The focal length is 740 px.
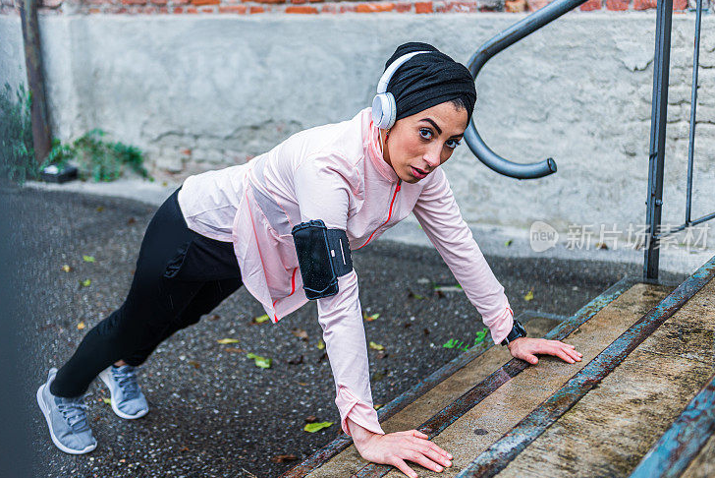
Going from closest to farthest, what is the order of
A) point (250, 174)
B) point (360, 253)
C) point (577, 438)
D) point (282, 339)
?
point (577, 438) → point (250, 174) → point (282, 339) → point (360, 253)

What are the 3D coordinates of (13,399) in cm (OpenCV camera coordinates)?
(-41, 19, 88)

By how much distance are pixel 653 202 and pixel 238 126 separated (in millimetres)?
3969

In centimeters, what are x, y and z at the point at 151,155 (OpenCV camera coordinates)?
(-182, -73, 655)

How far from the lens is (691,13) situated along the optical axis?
13.1 feet

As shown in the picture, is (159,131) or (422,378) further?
(159,131)

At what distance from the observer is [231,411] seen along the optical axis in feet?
10.1

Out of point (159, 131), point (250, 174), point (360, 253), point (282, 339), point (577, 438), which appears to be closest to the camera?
point (577, 438)

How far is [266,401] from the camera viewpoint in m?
3.15

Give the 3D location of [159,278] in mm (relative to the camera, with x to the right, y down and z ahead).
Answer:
(-613, 123, 2297)

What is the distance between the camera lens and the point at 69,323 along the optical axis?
3.96 m

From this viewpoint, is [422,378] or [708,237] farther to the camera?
[708,237]

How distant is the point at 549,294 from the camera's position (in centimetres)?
401

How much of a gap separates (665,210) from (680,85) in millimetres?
710

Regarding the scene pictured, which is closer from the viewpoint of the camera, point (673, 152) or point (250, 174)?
point (250, 174)

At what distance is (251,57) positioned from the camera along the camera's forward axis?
5.76 meters

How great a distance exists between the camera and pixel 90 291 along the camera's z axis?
4.38 meters

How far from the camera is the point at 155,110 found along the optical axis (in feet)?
21.1

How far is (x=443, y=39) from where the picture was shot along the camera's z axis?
4.83m

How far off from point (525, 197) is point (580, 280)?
0.84 m

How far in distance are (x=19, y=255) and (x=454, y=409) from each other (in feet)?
4.86

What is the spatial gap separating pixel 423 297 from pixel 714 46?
205 centimetres

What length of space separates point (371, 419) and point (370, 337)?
180 cm
